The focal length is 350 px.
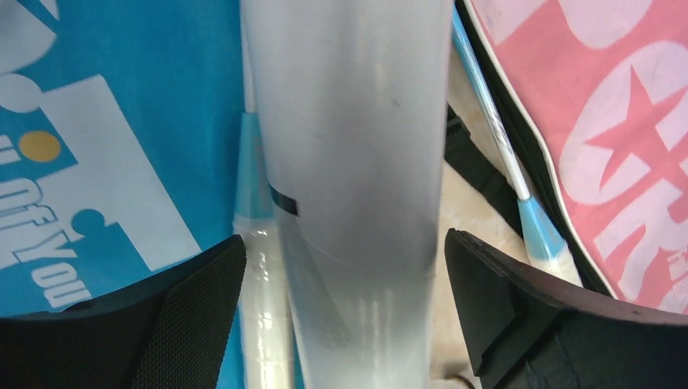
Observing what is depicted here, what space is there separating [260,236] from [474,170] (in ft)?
0.43

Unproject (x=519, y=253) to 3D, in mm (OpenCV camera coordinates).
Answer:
(120, 41, 247)

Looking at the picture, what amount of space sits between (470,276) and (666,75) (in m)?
0.20

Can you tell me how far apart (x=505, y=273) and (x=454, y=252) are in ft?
0.11

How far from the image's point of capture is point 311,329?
0.15m

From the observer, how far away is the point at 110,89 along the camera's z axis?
133 millimetres

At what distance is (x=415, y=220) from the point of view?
13.1 centimetres

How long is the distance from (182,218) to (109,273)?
4.0 centimetres

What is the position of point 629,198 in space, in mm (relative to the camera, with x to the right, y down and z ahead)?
(193, 2, 239)

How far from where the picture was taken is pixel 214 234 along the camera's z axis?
164 millimetres

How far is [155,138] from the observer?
143mm

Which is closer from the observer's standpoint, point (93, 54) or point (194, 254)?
point (93, 54)

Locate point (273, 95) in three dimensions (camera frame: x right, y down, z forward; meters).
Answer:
(-0.026, -0.034, 0.120)

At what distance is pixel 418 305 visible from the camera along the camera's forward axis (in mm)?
146

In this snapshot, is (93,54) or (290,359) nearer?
(93,54)

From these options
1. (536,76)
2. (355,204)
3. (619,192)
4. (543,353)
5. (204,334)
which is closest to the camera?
(543,353)

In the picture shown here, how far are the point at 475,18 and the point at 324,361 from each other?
16.8 centimetres

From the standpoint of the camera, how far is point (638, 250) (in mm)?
263

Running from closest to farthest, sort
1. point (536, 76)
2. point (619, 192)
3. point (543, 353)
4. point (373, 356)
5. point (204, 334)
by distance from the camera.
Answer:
point (543, 353) → point (204, 334) → point (373, 356) → point (536, 76) → point (619, 192)

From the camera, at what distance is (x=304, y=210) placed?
128mm

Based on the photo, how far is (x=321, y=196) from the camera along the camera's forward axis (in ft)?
0.40

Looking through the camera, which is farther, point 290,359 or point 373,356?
point 290,359

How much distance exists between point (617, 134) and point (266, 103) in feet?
0.69
